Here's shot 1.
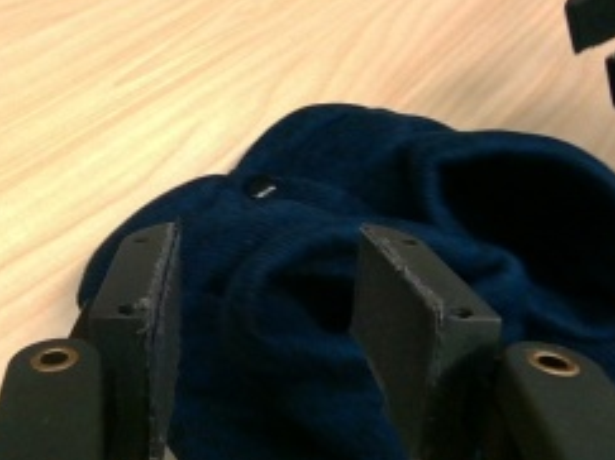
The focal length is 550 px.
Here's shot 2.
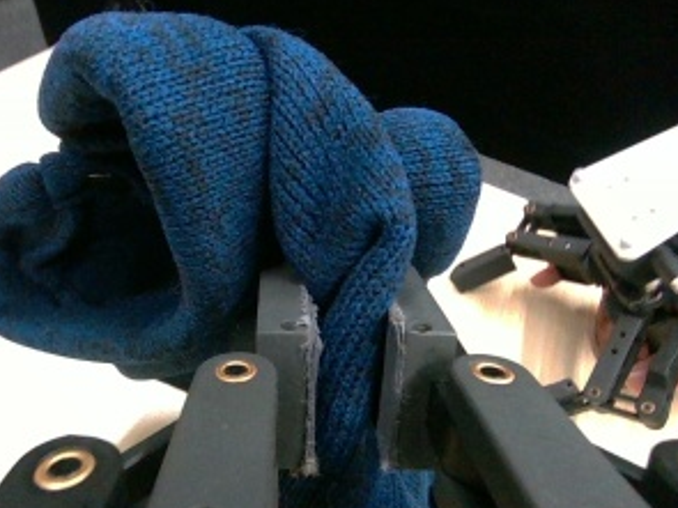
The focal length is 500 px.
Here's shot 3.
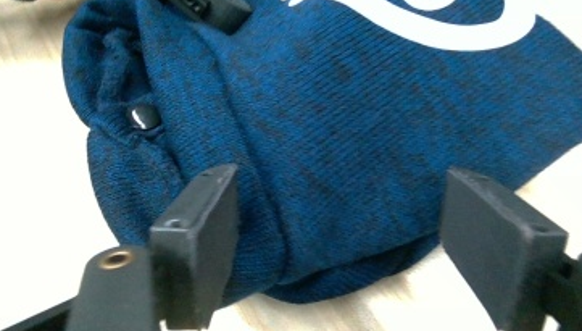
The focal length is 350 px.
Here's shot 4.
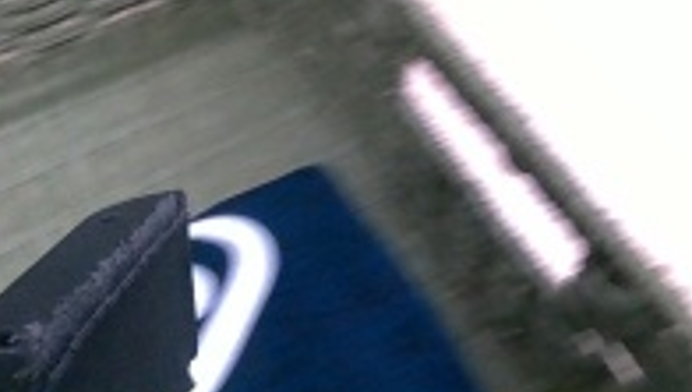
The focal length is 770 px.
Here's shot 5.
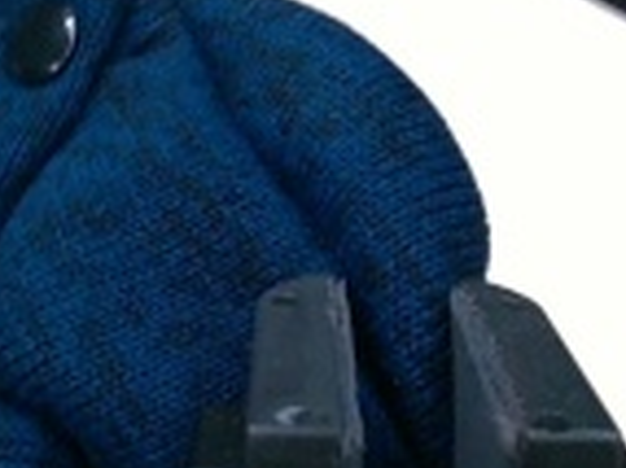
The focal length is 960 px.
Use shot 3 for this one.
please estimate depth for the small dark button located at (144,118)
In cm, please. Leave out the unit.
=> 13.7
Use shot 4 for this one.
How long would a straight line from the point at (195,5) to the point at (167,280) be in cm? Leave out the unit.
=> 29.3
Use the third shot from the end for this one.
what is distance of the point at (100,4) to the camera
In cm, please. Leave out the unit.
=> 15.4
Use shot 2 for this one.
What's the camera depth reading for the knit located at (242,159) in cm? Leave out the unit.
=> 8.5
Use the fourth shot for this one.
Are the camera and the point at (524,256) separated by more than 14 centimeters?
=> yes
